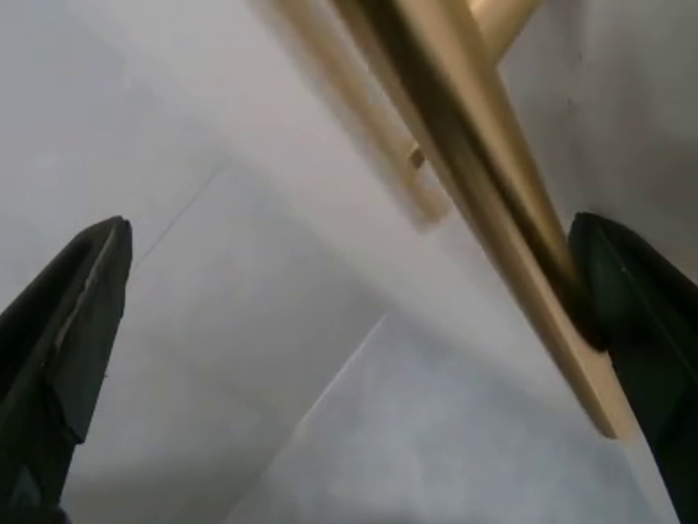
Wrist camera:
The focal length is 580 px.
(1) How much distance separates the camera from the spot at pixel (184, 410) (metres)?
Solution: ~0.700 m
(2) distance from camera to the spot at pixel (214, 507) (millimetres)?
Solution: ~816 mm
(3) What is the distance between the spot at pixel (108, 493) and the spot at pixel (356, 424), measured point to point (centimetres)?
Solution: ~32.8 cm
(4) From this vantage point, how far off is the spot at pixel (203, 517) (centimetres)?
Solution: ~81.2 cm
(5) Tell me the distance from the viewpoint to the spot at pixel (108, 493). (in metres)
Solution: ~0.686 m
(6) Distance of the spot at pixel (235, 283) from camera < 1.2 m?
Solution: Yes
